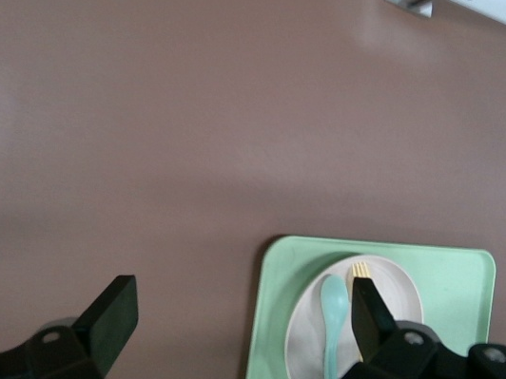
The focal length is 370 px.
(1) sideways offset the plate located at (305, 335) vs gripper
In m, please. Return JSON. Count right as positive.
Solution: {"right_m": 0.054}
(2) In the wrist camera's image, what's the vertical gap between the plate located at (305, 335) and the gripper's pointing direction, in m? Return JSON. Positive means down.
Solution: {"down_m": 0.160}
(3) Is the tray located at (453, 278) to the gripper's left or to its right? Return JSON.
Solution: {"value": "right"}
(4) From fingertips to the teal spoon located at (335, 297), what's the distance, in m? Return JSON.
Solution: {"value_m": 0.291}
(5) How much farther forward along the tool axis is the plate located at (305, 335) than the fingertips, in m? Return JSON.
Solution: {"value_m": 0.244}
